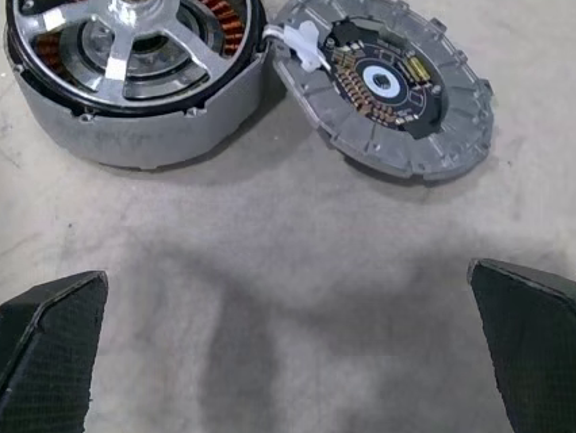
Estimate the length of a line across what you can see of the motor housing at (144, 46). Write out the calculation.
True size ≈ 8.8 cm
Edges: (4, 46), (268, 46)
Apparent size = 268 - 4 = 264 px
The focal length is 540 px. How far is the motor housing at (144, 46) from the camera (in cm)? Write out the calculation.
Depth = focal length × true size / apparent size = 540 × 8.8 / 264 = 18.0 cm
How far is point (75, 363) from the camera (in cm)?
8.5
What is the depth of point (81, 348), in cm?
9.0
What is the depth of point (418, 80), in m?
0.207
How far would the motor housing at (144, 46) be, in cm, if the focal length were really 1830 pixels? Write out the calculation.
Depth = focal length × true size / apparent size = 1830 × 8.8 / 264 = 61.0 cm
